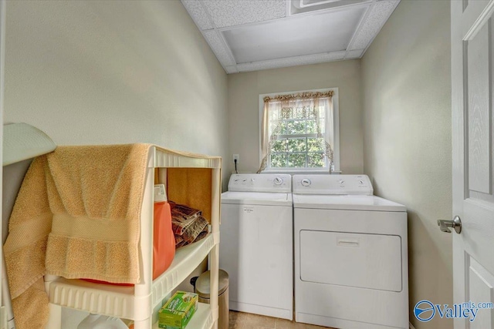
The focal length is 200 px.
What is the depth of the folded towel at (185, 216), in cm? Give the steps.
Edge pixels: (180, 204), (180, 235)
Real size: about 14.1 cm
Size in pixels = 235 - 204 = 31 px
Distance from the camera = focal length * real size / size in pixels = 200 * 14.1 / 31 = 91.0 cm
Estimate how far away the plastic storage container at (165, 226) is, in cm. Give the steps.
Edge pixels: (163, 183), (162, 274)
Real size: about 30.0 cm
Size in pixels = sqrt((163 - 162)^2 + (274 - 183)^2) = 91 px
Distance from the camera = focal length * real size / size in pixels = 200 * 30.0 / 91 = 65.9 cm
